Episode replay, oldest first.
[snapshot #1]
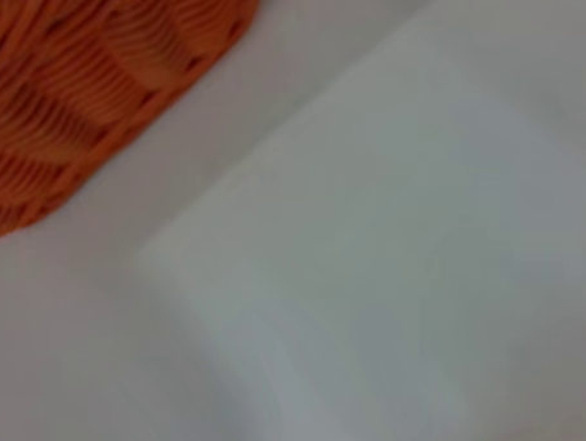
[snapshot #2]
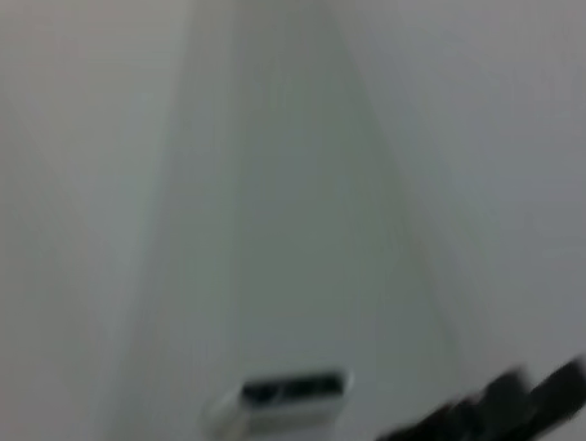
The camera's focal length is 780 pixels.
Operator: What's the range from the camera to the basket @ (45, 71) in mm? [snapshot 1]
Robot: about 221 mm
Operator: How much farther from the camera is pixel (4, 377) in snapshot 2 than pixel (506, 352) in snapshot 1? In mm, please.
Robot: 341 mm
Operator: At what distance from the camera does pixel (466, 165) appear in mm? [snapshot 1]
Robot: about 248 mm
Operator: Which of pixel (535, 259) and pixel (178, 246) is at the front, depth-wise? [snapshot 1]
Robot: pixel (535, 259)
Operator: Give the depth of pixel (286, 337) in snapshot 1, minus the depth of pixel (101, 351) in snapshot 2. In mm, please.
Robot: -328 mm
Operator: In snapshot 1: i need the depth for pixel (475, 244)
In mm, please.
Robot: about 240 mm
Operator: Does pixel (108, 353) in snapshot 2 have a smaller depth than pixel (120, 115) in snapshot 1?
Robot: no
